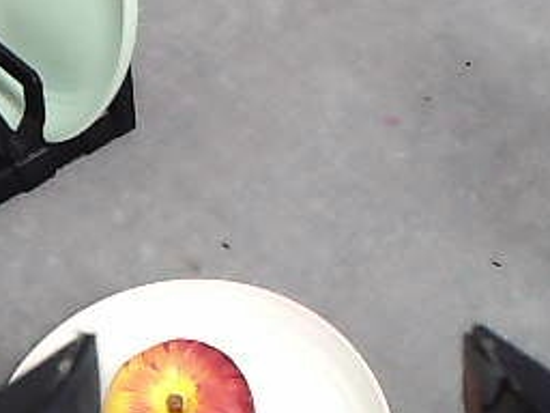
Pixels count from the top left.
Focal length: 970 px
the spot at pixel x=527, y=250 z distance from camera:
604 mm.
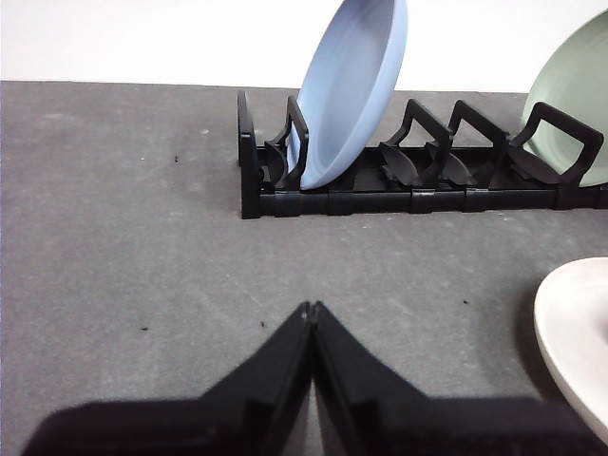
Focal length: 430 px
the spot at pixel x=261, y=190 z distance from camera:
389 mm.
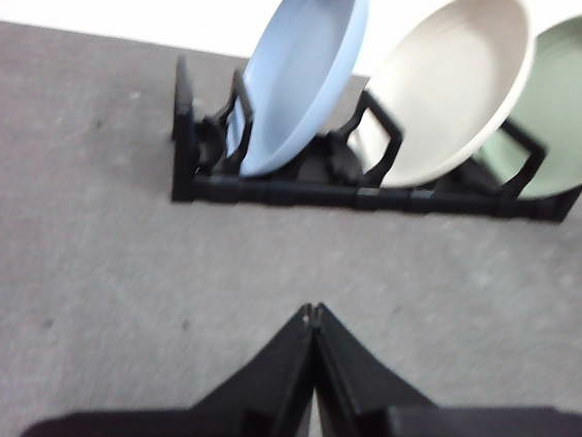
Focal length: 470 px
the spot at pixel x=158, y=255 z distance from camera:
327 mm.
